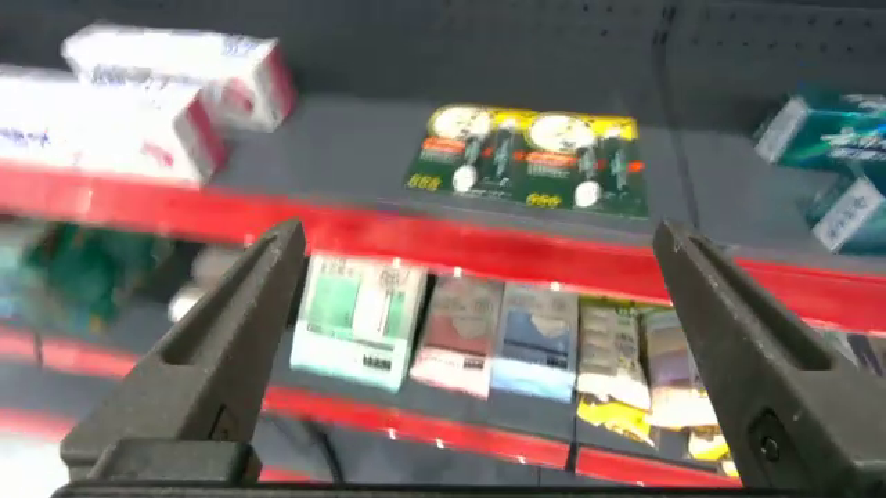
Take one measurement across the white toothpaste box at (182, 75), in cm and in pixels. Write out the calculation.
Real span ≈ 19.5 cm
Opposite edges: (69, 62), (293, 88)
Span in the image = √((293 - 69)² + (88 - 62)²) = 226 px
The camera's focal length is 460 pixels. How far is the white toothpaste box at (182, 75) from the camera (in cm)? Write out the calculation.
Depth = focal length × real span / span in the image = 460 × 19.5 / 226 = 39.7 cm
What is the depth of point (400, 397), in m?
0.669
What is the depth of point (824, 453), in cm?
6.5
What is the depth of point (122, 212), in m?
0.394
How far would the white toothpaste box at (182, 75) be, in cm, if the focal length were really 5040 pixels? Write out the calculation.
Depth = focal length × real span / span in the image = 5040 × 19.5 / 226 = 434.9 cm
